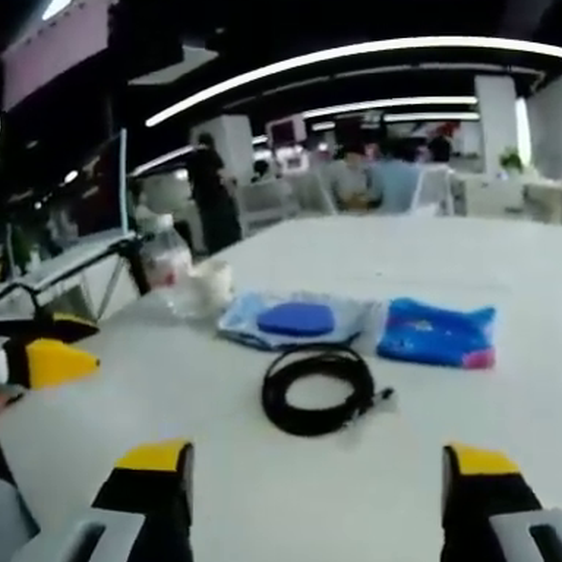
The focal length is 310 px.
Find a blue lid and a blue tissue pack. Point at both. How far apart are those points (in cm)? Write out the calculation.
Blue lid: at (300, 319), depth ≈ 41.2 cm
Blue tissue pack: at (423, 334), depth ≈ 33.5 cm
Gap in the image plane ≈ 14.2 cm
Depth gap = 41.2 - 33.5 = 7.7 cm
Distance = sqrt(gap in the image plane^2 + depth gap^2) = sqrt(14.2^2 + 7.7^2) = 16.2 cm
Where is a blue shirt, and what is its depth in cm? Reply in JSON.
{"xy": [394, 177], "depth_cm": 200.6}
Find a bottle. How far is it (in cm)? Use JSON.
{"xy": [167, 255], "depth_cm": 45.1}
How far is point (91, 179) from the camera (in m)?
0.61
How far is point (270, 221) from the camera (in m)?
2.85
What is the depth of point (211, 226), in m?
3.47
